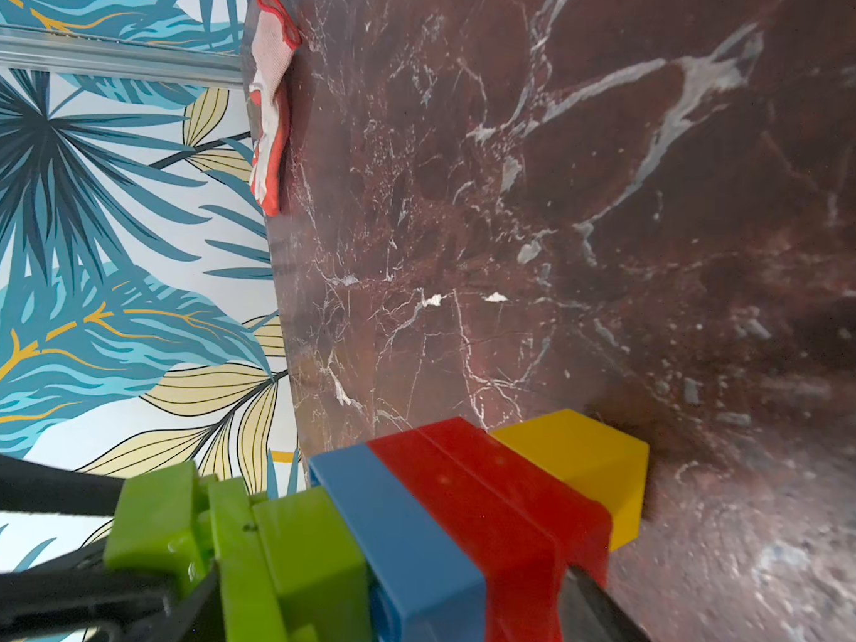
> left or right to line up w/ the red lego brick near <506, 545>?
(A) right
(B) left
(A)
